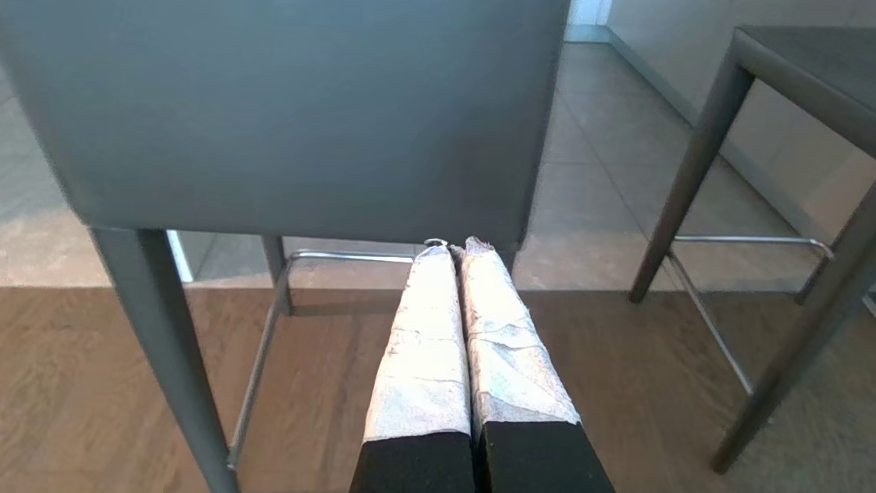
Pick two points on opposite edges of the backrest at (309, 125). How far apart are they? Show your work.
True size ≈ 35.9 cm
Edges: (33, 125), (546, 125)
Apparent size = 546 - 33 = 513 px
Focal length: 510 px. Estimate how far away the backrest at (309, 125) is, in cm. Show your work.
Distance from the camera = focal length × true size / apparent size = 510 × 35.9 / 513 = 35.7 cm
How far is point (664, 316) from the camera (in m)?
1.097
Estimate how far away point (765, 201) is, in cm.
143.1
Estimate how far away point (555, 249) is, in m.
1.260
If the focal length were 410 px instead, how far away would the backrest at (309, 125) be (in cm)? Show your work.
Distance from the camera = focal length × true size / apparent size = 410 × 35.9 / 513 = 28.7 cm
